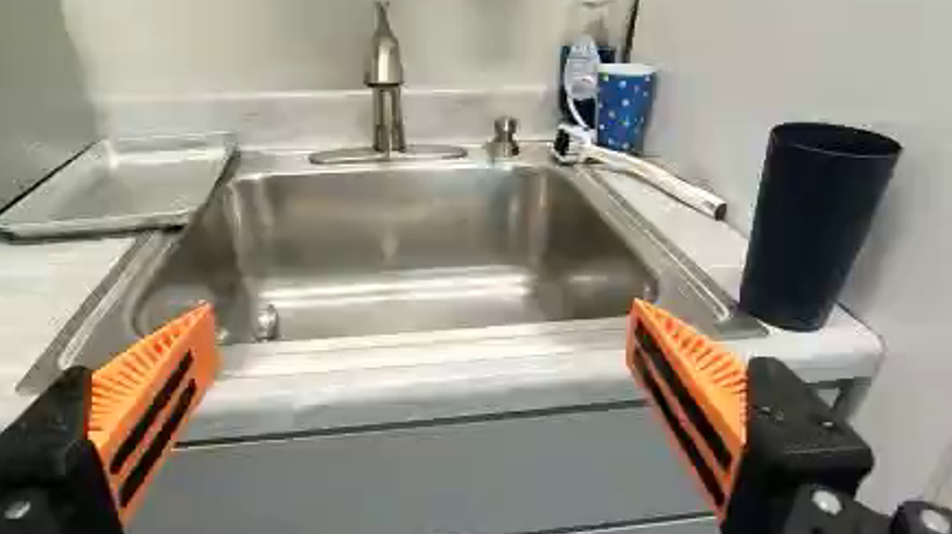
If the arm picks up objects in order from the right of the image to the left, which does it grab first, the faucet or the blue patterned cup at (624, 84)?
the blue patterned cup
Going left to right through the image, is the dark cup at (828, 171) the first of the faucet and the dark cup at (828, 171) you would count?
no
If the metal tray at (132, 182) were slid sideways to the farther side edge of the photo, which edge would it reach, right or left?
right
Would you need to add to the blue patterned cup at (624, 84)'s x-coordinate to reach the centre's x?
no
